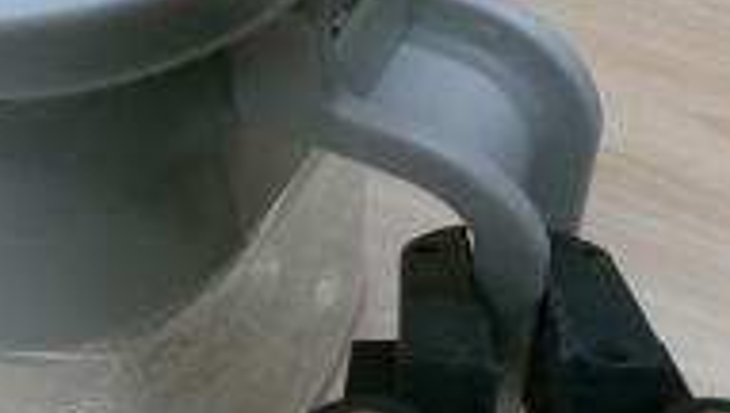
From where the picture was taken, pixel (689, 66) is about 20.9 cm away.
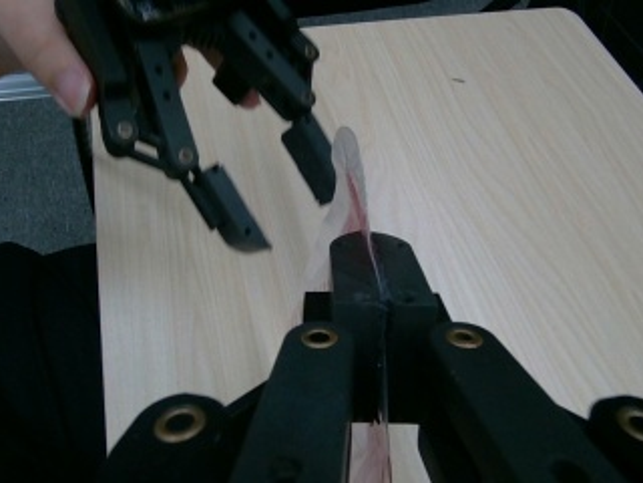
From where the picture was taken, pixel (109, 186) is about 37.3 cm away.
